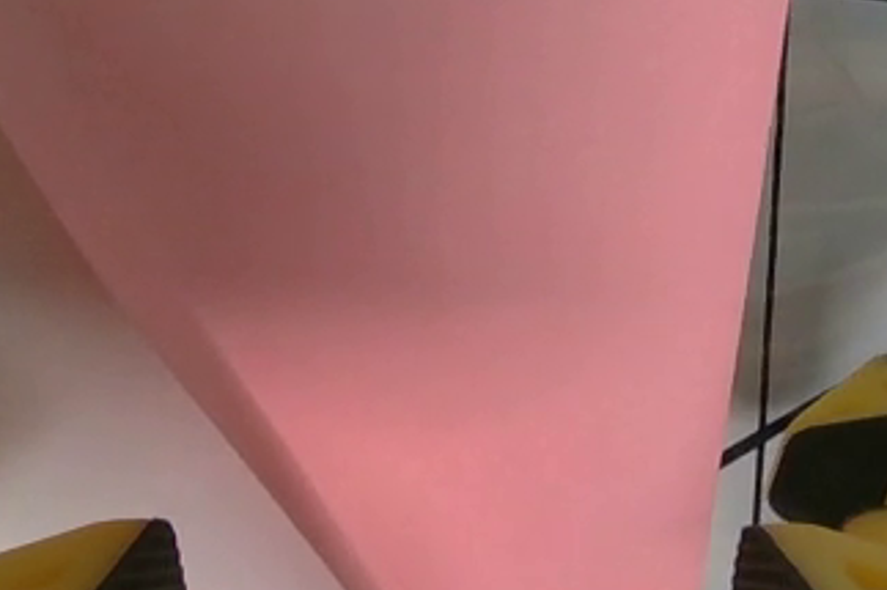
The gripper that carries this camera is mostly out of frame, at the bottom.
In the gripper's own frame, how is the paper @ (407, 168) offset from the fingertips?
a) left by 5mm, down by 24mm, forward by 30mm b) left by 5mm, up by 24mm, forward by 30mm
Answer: b
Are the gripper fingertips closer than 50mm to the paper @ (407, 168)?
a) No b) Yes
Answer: b
